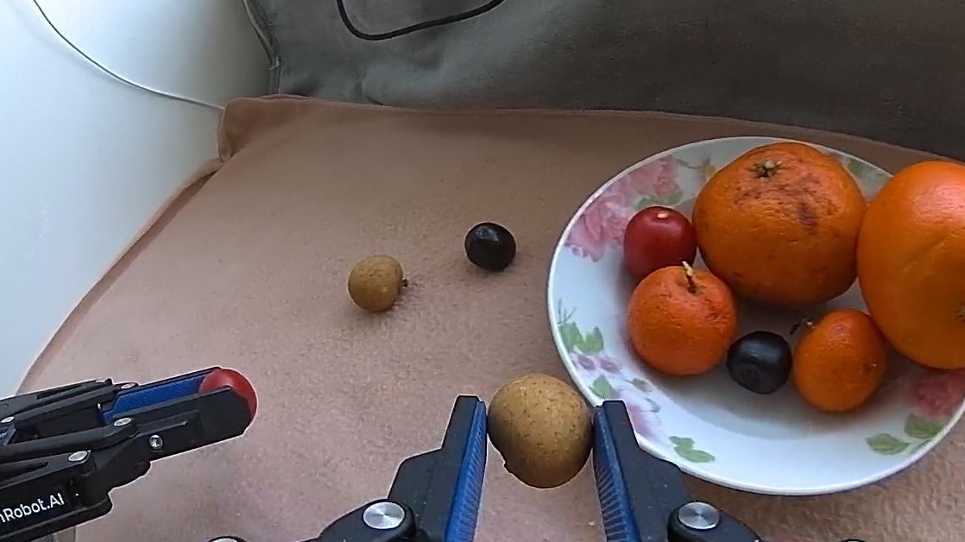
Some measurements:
If someone meant to list the dark fruit @ column 757, row 360 and the tan round fruit @ column 537, row 414 from left to right but mistakenly went right to left, which would they name first, the tan round fruit @ column 537, row 414 or the dark fruit @ column 757, row 360?
The dark fruit.
If a robot asked for the item further right, in the camera's view, chose wrongly, which did it take, the dark fruit @ column 757, row 360 or the tan round fruit @ column 537, row 414?
The tan round fruit.
Pulled directly away from the camera, would the tan round fruit @ column 537, row 414 lead the way ahead of the dark fruit @ column 757, row 360?
No.
If a photographer sorted just the dark fruit @ column 757, row 360 and the tan round fruit @ column 537, row 414 into near and far layers, would the tan round fruit @ column 537, row 414 go in the foreground or the background?
The foreground.
